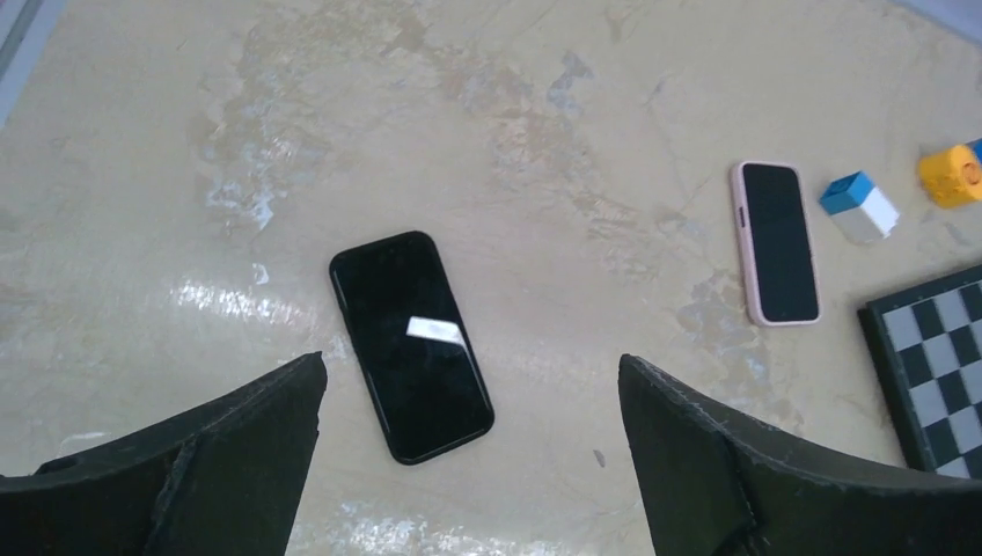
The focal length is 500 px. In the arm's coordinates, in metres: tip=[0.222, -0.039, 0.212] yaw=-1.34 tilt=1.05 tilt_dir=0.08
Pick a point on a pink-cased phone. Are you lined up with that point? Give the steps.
Pink-cased phone: at (741, 214)
Going straight down, the gripper lands at: (408, 370)
Error right in the image ~ 0.289 m
Error up in the image ~ 0.140 m
Image right, in the arm's axes = (cos(yaw), sin(yaw)) = (cos(-1.34), sin(-1.34)) = (0.229, -0.973)
Image up, in the arm's axes = (-sin(yaw), cos(yaw)) = (0.973, 0.229)
Move = error right * image right + error up * image up = 0.289 * (0.229, -0.973) + 0.140 * (0.973, 0.229) = (0.202, -0.249) m
Goal = tip + move = (0.222, -0.039) + (0.202, -0.249) = (0.424, -0.288) m
Length of the move = sqrt(0.202**2 + (-0.249)**2) = 0.321 m
Lined up (within 0.02 m)? 0.321 >= 0.02, so no
